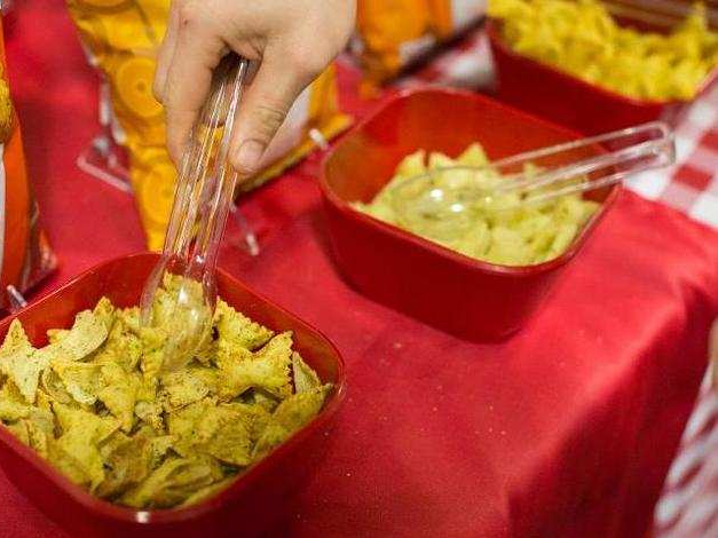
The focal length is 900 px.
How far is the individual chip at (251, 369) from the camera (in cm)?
65.6
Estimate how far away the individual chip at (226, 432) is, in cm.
61.0
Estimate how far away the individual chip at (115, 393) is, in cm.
63.6
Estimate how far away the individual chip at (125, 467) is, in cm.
58.9
